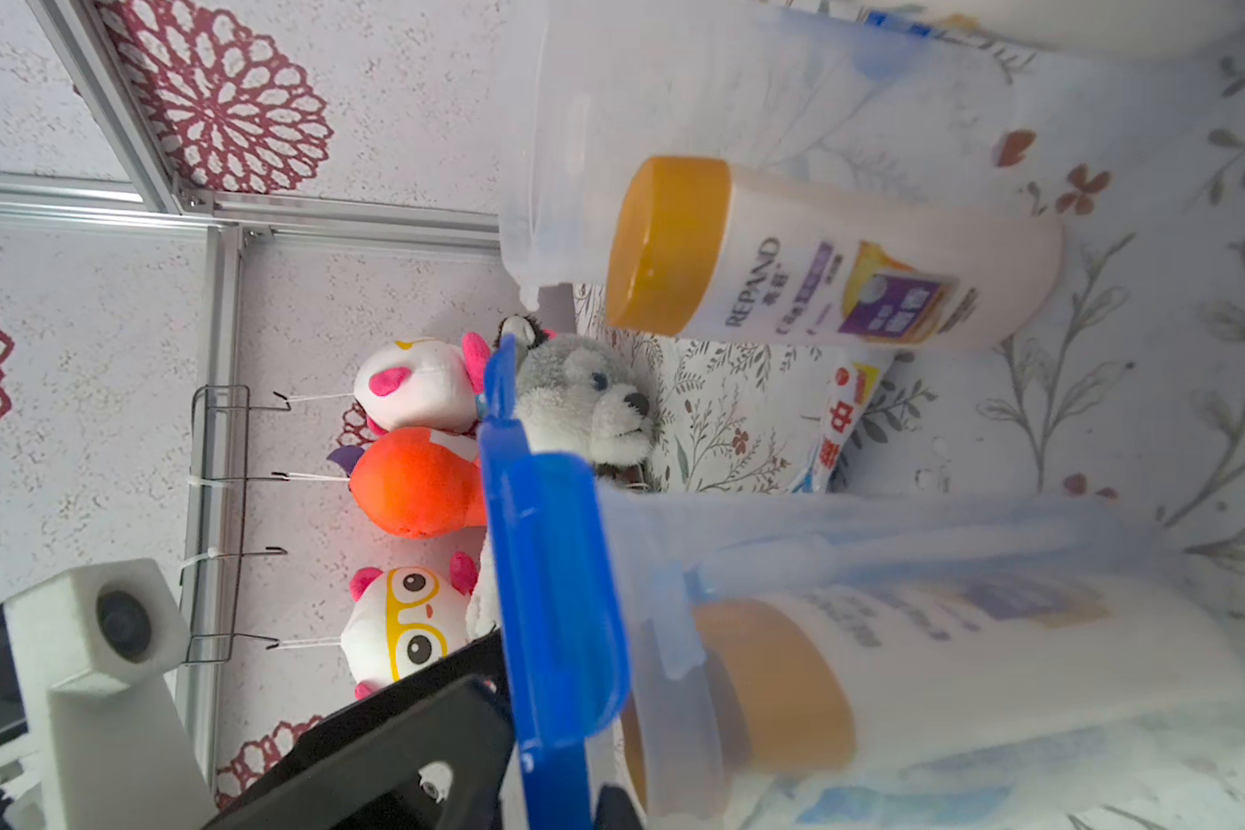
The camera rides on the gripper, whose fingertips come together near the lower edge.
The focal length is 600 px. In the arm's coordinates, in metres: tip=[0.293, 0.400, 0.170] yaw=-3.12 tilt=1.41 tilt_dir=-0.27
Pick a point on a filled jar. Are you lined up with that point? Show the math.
Filled jar: at (947, 666)
Spot straight below the gripper: (1008, 769)
Offset right in the image ≈ -0.004 m
Offset up in the image ≈ 0.018 m
Image right, in the arm's axes = (cos(yaw), sin(yaw)) = (cos(-3.12), sin(-3.12)) = (-1.000, -0.022)
Image up, in the arm's axes = (-sin(yaw), cos(yaw)) = (0.022, -1.000)
Move = offset right * image right + offset up * image up = -0.004 * (-1.000, -0.022) + 0.018 * (0.022, -1.000) = (0.004, -0.018) m
Goal = tip + move = (0.293, 0.400) + (0.004, -0.018) = (0.297, 0.382) m
Distance to move = sqrt(0.004^2 + (-0.018)^2) = 0.018 m
Lined up (within 0.02 m)? 0.018 < 0.02, so yes
